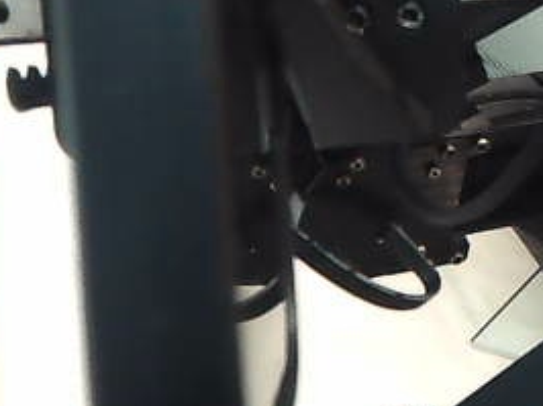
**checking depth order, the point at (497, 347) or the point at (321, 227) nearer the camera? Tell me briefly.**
Looks like the point at (321, 227).

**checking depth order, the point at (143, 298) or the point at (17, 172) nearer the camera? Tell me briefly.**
Looks like the point at (143, 298).

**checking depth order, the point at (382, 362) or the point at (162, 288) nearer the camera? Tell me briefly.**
Looks like the point at (162, 288).

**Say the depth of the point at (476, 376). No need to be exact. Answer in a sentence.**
The depth is 2.7 m.

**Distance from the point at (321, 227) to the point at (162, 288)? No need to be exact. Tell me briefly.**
Straight line: 0.2 m.

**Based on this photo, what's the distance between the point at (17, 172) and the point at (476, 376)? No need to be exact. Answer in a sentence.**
The distance is about 1.4 m.

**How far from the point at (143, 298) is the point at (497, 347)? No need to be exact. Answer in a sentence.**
The distance is about 3.0 m.

